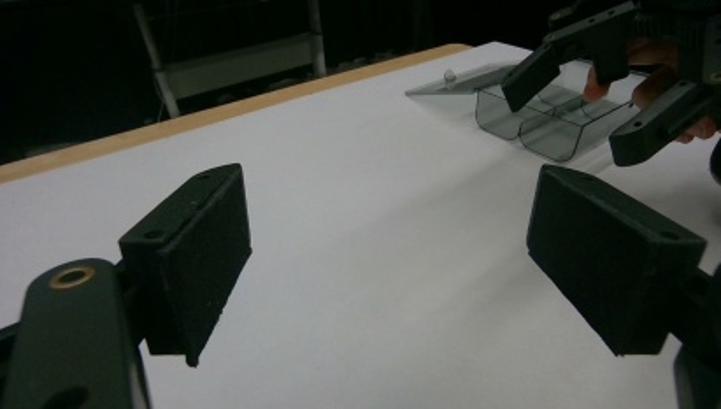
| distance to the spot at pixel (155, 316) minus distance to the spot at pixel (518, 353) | -0.15m |
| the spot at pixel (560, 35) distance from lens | 0.24m |
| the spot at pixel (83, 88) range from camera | 1.60m |
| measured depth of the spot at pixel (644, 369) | 0.21m |
